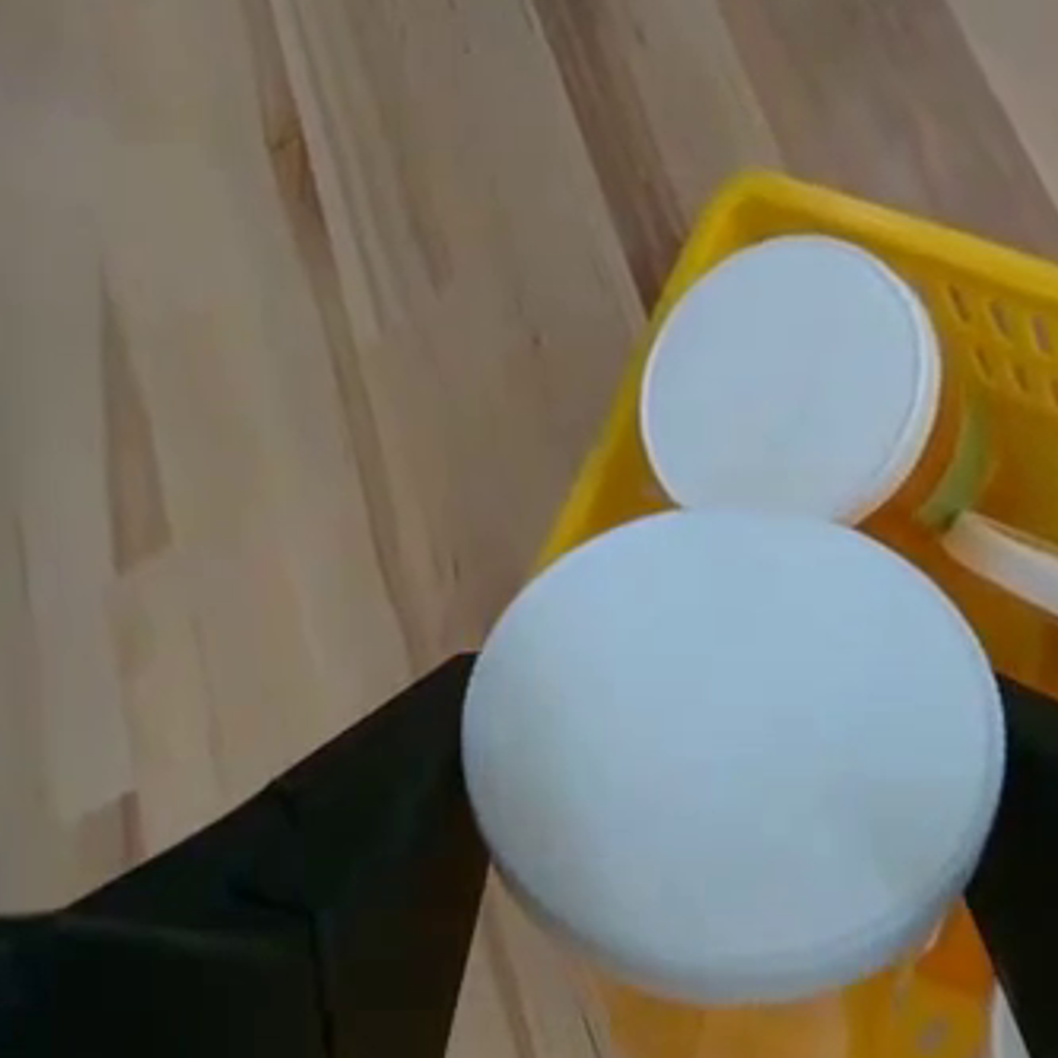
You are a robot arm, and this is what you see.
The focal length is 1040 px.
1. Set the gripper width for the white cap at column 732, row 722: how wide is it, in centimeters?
about 4.3 centimetres
